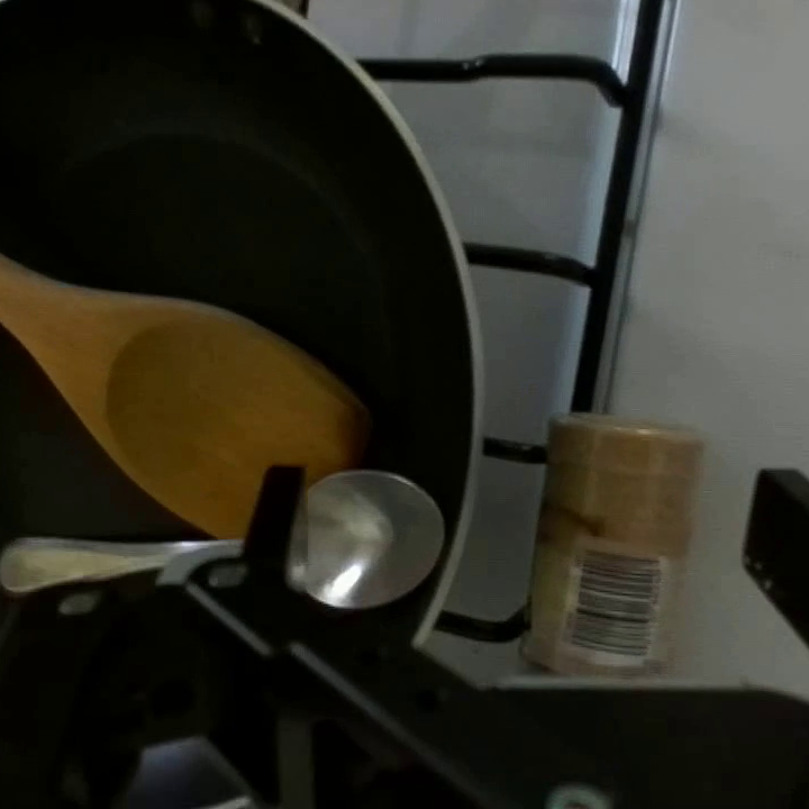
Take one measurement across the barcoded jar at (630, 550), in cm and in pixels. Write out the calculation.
True size ≈ 4.3 cm
Opposite edges: (534, 538), (685, 558)
Apparent size = √((685 − 534)² + (558 − 538)²) = 152 px
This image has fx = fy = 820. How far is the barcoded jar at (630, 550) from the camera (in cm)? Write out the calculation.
Distance = focal length × true size ÷ apparent size = 820 × 4.3 ÷ 152 = 23.2 cm
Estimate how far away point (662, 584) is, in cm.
23.8
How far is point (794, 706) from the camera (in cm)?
9.4
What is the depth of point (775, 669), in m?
0.26
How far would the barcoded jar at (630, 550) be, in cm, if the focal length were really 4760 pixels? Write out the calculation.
Distance = focal length × true size ÷ apparent size = 4760 × 4.3 ÷ 152 = 134.7 cm
